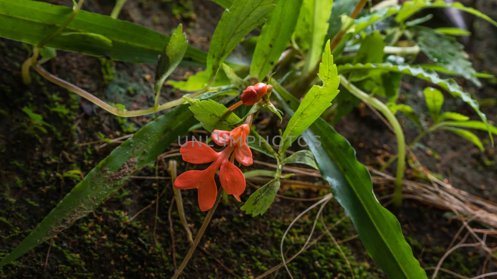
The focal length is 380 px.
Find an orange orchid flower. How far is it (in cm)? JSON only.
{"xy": [218, 163], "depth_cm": 12.7}
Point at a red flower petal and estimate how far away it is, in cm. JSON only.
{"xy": [198, 153], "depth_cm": 12.3}
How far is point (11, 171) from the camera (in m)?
0.176
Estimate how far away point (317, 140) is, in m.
0.175
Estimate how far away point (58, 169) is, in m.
0.183
